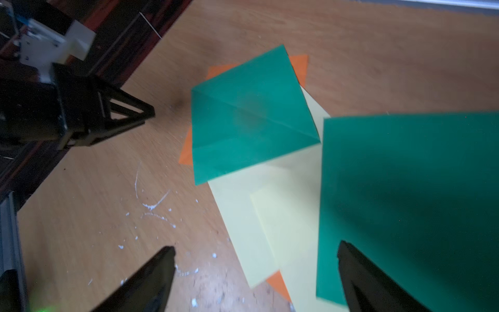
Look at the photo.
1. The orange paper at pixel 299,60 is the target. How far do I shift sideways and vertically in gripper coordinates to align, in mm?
71 millimeters right, 89 millimeters up
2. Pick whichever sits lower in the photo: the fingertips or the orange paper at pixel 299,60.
the fingertips
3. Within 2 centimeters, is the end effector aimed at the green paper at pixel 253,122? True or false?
true
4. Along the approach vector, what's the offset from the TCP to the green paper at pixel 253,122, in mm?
195 millimeters
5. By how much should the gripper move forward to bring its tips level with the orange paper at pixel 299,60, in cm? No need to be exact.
25 centimeters
